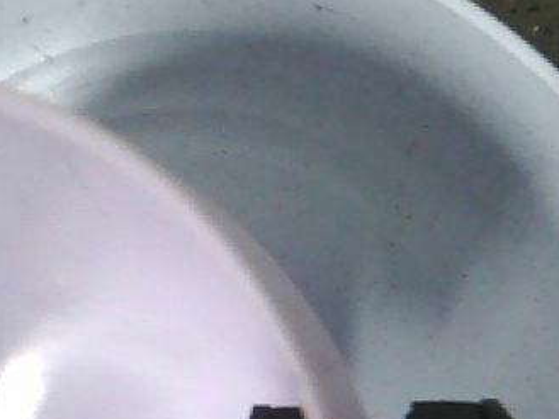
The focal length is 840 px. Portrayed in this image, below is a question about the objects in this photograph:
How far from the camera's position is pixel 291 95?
0.168m

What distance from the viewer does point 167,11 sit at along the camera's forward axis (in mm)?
170

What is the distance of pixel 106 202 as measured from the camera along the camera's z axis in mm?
135

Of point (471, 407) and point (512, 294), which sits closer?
point (471, 407)

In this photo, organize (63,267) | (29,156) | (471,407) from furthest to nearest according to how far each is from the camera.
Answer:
(63,267) > (29,156) > (471,407)

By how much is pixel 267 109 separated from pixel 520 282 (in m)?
0.061

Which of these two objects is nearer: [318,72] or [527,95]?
[527,95]

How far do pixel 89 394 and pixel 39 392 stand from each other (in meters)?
0.010

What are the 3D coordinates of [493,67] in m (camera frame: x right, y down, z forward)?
(0.037, -0.024, 0.142)

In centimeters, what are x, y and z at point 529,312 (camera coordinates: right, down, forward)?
(4.6, 1.9, 15.0)

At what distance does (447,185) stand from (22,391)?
0.090m

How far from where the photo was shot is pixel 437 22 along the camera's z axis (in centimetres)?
14.4

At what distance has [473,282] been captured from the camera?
0.512 feet

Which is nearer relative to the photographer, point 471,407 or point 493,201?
point 471,407

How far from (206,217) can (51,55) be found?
0.092 m

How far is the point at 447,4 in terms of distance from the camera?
142 millimetres

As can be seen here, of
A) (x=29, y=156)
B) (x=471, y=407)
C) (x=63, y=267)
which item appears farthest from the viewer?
(x=63, y=267)

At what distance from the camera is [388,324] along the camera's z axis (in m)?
0.160

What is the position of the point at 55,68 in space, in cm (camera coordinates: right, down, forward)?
(-4.6, -2.9, 18.3)

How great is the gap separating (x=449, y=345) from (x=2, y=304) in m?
0.083

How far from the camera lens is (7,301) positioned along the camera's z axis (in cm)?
16.2

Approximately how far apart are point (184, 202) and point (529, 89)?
0.066 metres

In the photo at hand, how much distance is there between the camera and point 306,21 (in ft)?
0.518
